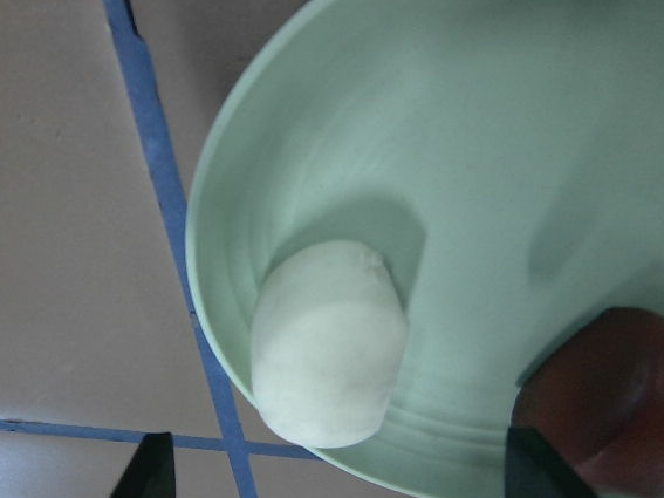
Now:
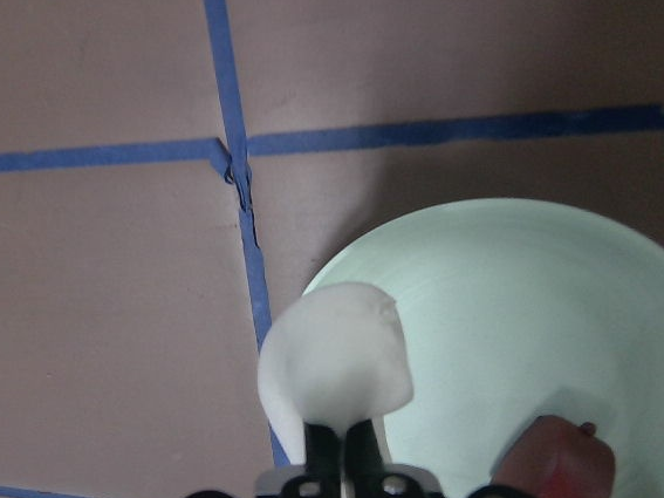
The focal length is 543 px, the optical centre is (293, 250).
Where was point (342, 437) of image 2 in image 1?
on the gripper
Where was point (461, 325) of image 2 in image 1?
[498, 167]
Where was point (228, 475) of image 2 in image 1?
[145, 387]
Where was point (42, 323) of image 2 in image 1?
out of view
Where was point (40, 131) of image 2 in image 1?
out of view
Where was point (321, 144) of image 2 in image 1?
out of view
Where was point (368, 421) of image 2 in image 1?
on the gripper
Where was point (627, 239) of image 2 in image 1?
out of view
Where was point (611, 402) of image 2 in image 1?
out of view
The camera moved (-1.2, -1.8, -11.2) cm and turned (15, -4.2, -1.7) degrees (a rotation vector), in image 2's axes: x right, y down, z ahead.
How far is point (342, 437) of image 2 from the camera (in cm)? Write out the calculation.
Same point in image 1: it moves with the camera, so can't triangulate
Estimated depth: about 14.0 cm
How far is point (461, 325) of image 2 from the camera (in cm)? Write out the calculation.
Same point in image 1: (498, 167)
Lens distortion: small
Without the rotation = (498, 167) rotated by (-15, 4.2, 1.7) degrees = (544, 317)
Shift in x = 544 - 461 = 83 px
Pixels from centre = 544 - 293 = 251 px
Depth = (focal length * move right - pixels from centre * move ahead) / shift = (543 * (-1.2) - 251 * (-11.2)) / 83 = (-651.6 - (-2811.2)) / 83 = 2159.6 / 83 = 26.0 cm
